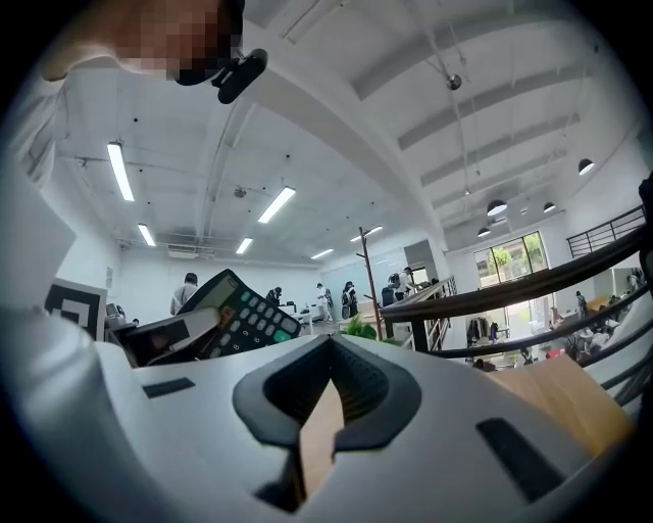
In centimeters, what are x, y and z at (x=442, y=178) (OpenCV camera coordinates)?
(301.8, -219.5, 332.4)

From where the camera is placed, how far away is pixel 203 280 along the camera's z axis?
4.55 meters

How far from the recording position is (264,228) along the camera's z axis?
513.0 centimetres

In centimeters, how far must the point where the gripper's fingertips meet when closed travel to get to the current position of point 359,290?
618.1

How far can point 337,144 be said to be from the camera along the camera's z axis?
3.295ft

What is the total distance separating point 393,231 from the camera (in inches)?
222.77

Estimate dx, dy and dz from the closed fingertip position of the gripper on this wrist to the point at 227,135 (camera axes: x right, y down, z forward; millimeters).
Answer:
(-1572, -1972, 1623)

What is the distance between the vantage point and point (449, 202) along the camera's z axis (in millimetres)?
4397

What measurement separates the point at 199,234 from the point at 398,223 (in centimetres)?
696.6

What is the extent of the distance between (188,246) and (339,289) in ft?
19.50

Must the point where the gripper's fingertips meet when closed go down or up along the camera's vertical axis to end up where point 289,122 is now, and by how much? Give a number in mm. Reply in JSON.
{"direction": "up", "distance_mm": 2225}

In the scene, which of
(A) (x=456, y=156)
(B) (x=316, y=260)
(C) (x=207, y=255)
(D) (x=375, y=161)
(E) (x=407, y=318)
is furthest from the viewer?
(B) (x=316, y=260)

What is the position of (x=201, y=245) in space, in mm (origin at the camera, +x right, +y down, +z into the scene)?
(-4387, -493, 4397)

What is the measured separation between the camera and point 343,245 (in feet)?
22.75

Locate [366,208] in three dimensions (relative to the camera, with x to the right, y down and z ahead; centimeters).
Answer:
(123.7, -170.9, 494.4)

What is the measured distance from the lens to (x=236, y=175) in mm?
2704

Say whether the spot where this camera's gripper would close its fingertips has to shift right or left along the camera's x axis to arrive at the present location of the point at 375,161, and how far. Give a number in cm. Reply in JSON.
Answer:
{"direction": "right", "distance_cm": 42.0}

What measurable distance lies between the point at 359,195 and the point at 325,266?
154.17 inches

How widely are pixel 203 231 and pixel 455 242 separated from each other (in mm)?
9539

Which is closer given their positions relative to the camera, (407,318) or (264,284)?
(407,318)

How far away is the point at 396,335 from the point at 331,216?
188.63 inches

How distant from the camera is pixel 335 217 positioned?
523.2cm

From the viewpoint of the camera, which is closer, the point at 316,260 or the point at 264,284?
the point at 264,284

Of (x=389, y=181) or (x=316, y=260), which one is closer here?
(x=389, y=181)

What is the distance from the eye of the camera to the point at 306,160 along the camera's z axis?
9.179 feet

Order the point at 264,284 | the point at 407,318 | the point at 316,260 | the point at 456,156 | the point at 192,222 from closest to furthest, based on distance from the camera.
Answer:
the point at 407,318 → the point at 456,156 → the point at 192,222 → the point at 264,284 → the point at 316,260

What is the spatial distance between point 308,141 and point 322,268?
5.72 meters
